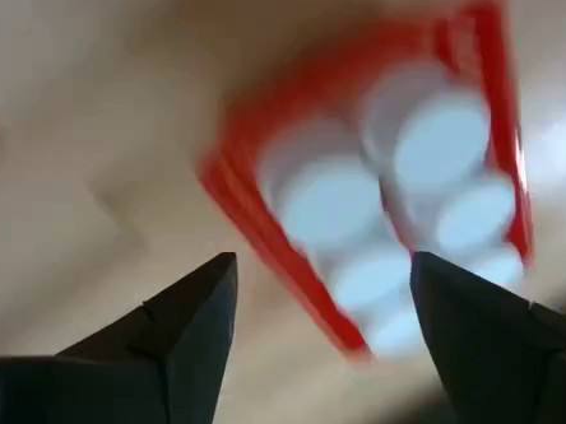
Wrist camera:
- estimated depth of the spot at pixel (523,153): 0.247 meters.
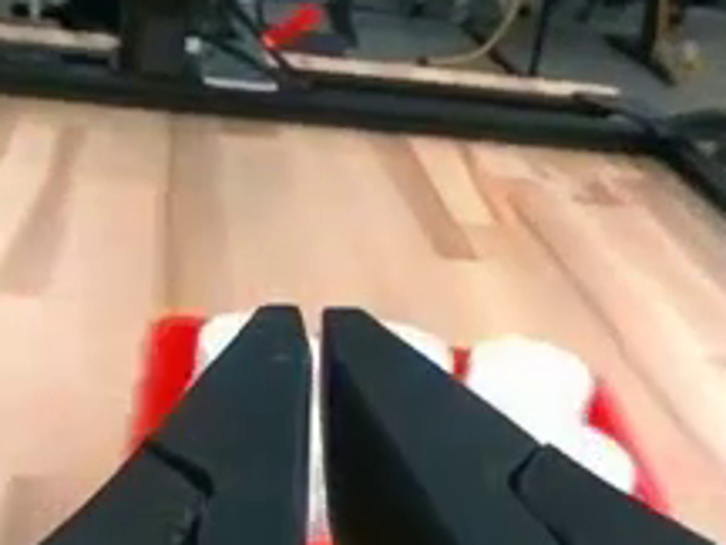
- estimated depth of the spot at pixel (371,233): 0.606 meters.
